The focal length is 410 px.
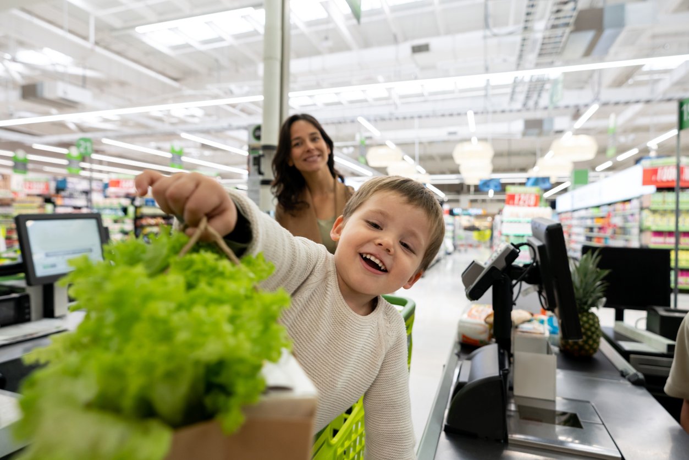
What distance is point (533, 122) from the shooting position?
9859 mm

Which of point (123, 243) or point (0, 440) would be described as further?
point (0, 440)

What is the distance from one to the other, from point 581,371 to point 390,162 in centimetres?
773

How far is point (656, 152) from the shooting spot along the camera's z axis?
19094mm

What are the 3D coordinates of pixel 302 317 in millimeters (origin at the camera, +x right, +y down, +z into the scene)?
(-91, 189, 885)

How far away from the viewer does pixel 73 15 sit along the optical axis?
7582 millimetres

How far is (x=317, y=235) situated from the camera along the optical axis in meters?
1.87

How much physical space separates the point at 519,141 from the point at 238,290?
1877 centimetres

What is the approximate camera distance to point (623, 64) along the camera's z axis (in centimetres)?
547

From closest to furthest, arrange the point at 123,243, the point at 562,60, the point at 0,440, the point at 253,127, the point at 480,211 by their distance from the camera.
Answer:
the point at 123,243 < the point at 0,440 < the point at 253,127 < the point at 562,60 < the point at 480,211

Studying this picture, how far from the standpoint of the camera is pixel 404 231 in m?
0.94

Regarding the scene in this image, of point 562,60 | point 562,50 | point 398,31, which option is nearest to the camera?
point 562,50

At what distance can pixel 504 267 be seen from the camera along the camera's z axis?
4.51 feet

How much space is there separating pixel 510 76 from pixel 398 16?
2.74 metres

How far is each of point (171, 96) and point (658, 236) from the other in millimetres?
11964

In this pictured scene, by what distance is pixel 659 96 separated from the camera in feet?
29.8

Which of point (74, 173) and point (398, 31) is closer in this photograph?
point (398, 31)

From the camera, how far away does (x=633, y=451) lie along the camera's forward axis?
46.4 inches

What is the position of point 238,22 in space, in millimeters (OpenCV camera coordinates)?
(-1934, -3784, 7496)

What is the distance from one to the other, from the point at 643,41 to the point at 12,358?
36.0 feet

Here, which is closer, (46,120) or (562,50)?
(562,50)

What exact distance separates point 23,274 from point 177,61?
29.2ft

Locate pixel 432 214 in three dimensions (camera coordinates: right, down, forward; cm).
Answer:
(22, -4, 101)
